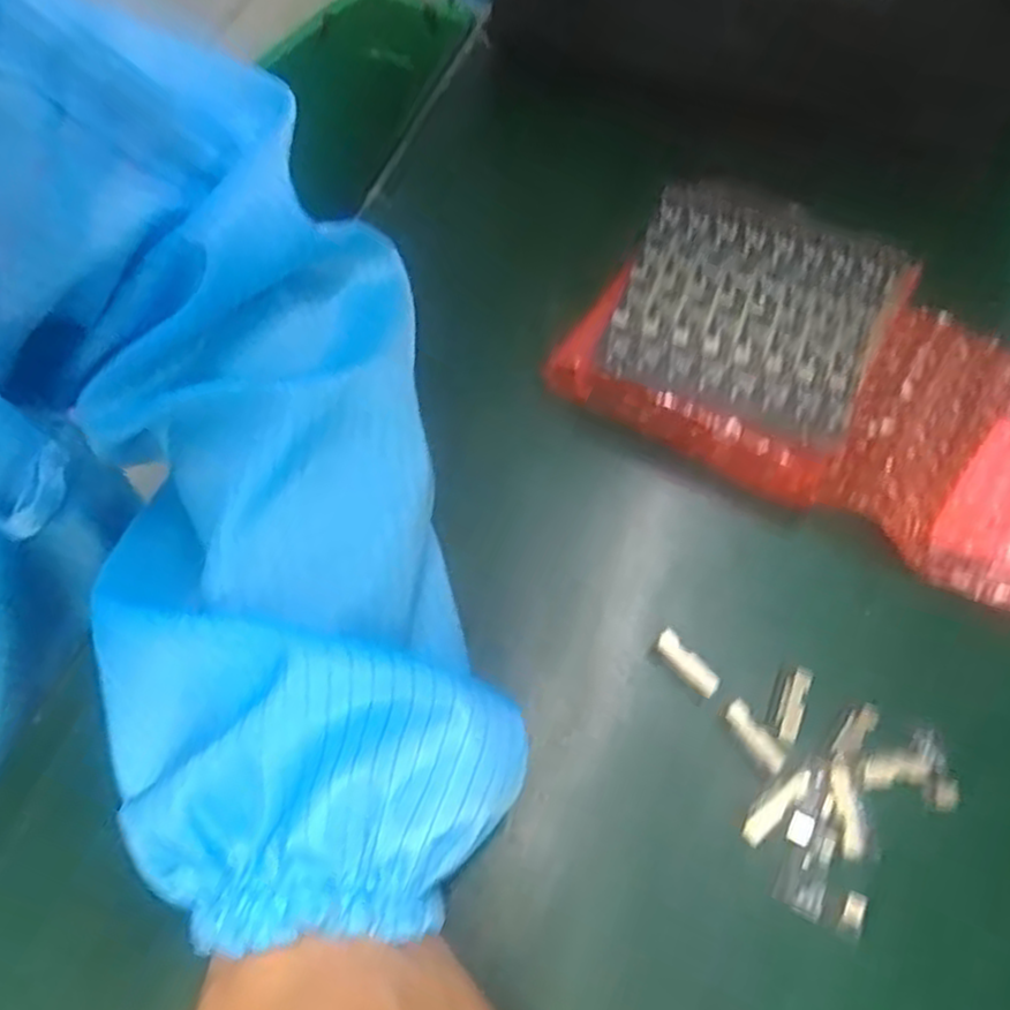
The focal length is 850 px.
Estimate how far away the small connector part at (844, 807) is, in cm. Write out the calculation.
Endpoints: (836, 754), (858, 860)
Real size ≈ 3.3 cm
Size in the image = √((858 − 836)² + (860 − 754)²) = 108 px
Distance = focal length × real size ÷ size in the image = 850 × 3.3 ÷ 108 = 26.0 cm
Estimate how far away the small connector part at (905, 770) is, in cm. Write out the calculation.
Endpoints: (860, 781), (957, 781)
Real size ≈ 3.0 cm
Size in the image = 957 − 860 = 97 px
Distance = focal length × real size ÷ size in the image = 850 × 3.0 ÷ 97 = 26.3 cm
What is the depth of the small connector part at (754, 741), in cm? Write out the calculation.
Endpoints: (727, 704), (782, 769)
Real size ≈ 2.7 cm
Size in the image = √((782 − 727)² + (769 − 704)²) = 85 px
Distance = focal length × real size ÷ size in the image = 850 × 2.7 ÷ 85 = 27.0 cm
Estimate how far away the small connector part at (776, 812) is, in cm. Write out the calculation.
Endpoints: (809, 770), (744, 839)
Real size ≈ 2.9 cm
Size in the image = √((809 − 744)² + (839 − 770)²) = 95 px
Distance = focal length × real size ÷ size in the image = 850 × 2.9 ÷ 95 = 25.9 cm
